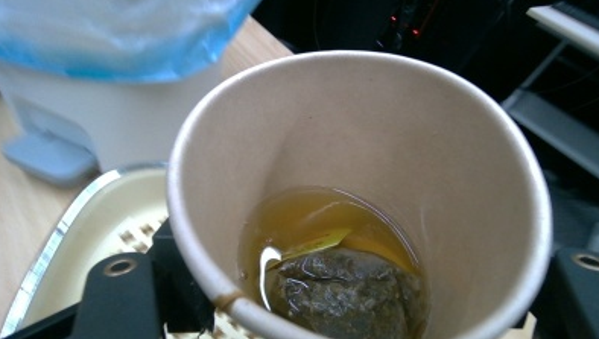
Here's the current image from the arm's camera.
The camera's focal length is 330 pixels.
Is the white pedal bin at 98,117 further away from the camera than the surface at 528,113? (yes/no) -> No.
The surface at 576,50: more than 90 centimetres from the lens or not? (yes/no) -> Yes.
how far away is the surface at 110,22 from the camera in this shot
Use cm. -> ~20.6 centimetres.
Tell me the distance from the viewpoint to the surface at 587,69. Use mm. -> ~1482 millimetres.
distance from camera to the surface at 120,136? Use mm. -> ~283 millimetres.
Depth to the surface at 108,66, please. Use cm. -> ~22.7 centimetres.
